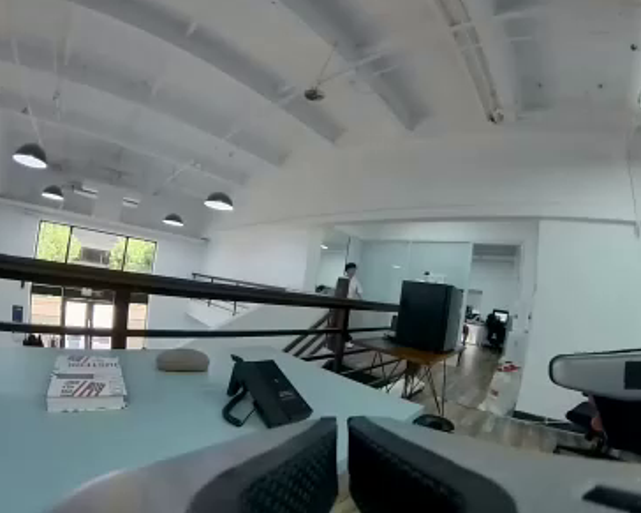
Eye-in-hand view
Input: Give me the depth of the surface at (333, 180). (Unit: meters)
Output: 4.63
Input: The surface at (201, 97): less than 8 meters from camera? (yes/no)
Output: Yes.
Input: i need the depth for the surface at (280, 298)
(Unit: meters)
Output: 1.46
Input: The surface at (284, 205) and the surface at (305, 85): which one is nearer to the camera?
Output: surface at (305, 85)
